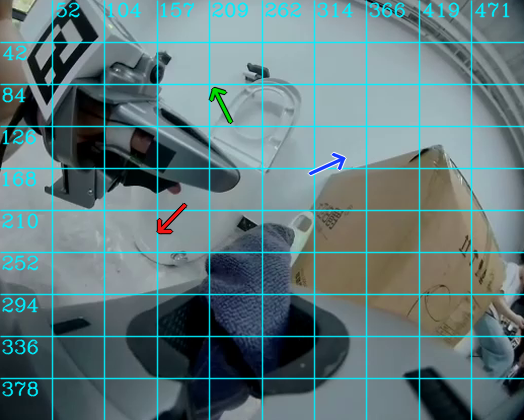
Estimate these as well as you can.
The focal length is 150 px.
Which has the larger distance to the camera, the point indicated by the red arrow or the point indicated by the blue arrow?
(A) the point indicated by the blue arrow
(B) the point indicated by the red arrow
(A)
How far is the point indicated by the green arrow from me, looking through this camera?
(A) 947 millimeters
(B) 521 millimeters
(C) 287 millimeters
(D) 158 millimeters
(A)
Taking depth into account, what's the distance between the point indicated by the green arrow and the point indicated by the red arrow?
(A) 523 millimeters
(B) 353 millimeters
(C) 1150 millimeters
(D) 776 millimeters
(C)
